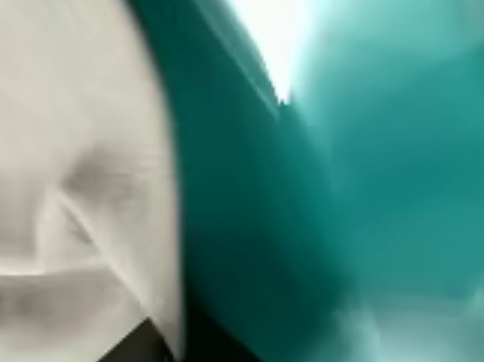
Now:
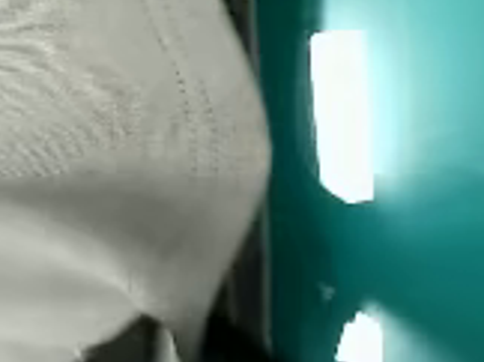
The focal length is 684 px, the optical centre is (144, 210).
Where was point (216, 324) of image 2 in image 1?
on the gripper
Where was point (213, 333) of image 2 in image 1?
on the gripper
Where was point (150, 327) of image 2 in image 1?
on the gripper
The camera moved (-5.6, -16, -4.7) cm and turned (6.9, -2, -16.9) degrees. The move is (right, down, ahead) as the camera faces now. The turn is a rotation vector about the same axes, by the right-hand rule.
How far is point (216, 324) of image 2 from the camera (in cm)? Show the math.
Match in image 1: it moves with the camera, so can't triangulate
Depth ≈ 15.1 cm
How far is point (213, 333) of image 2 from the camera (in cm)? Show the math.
Match in image 1: it moves with the camera, so can't triangulate
Depth ≈ 14.7 cm
